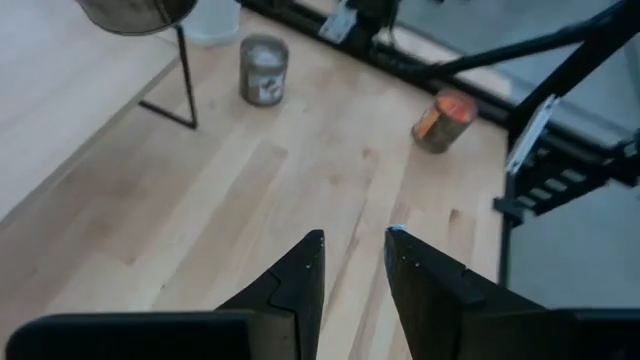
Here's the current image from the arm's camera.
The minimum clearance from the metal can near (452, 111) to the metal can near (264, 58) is 0.24 m.
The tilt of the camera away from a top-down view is 33°.
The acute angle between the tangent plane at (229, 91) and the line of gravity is 90°.
